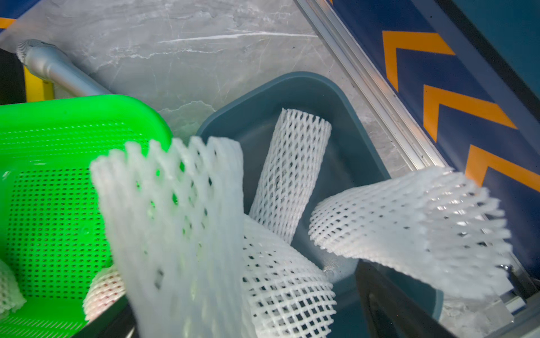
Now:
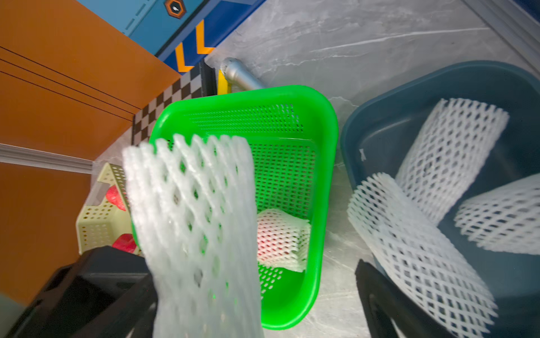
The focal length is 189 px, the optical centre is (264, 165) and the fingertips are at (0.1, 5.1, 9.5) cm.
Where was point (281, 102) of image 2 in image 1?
[102, 118]
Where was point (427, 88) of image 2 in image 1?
[270, 96]
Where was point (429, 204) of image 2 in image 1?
[283, 217]
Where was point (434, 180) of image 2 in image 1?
[283, 194]
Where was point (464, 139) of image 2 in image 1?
[301, 151]
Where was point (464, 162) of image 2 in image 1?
[303, 173]
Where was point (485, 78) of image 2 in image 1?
[311, 89]
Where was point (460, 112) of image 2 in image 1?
[295, 124]
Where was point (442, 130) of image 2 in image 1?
[284, 142]
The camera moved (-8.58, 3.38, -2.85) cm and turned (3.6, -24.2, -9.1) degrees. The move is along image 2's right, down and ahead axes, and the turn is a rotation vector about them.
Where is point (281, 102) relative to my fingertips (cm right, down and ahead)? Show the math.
Same point in image 1: (102, 118)
Lens distortion: small
Corrected for the turn = (102, 118) rotated by (-3.6, 24.2, 9.1) degrees = (215, 125)
Shift in x = 215 - 281 = -66 px
Pixels from centre = 215 - 264 = -49 px
Depth = (focal length * move right - pixels from centre * move ahead) / shift = (189 * (-8.58) - (-49) * (-2.85)) / (-66) = (-1621.62 - 139.65) / (-66) = -1761.27 / (-66) = 26.7 cm
Right of the camera ~ 2.4 cm
Down from the camera ~ -8.2 cm
Offset = (right, down, depth) - fingertips = (2.4, -8.2, 26.7) - (0.1, 5.1, 9.5) = (2.3, -13.3, 17.2) cm
Would the fingertips close on that exact spot? no
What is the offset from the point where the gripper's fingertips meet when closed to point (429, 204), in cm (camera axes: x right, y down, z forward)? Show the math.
Same point in image 1: (283, 217)
Lens distortion: small
Corrected for the turn = (283, 217) rotated by (-3.6, 24.2, 9.1) degrees = (362, 248)
Shift in x = 362 - 429 = -67 px
Pixels from centre = 362 - 264 = 98 px
Depth = (focal length * move right - pixels from centre * move ahead) / shift = (189 * (-8.58) - 98 * (-2.85)) / (-67) = (-1621.62 - (-279.3)) / (-67) = -1342.32 / (-67) = 20.0 cm
Right of the camera ~ 17.5 cm
Down from the camera ~ 3.9 cm
Offset = (right, down, depth) - fingertips = (17.5, 3.9, 20.0) - (0.1, 5.1, 9.5) = (17.4, -1.2, 10.5) cm
Would the fingertips close on that exact spot? no
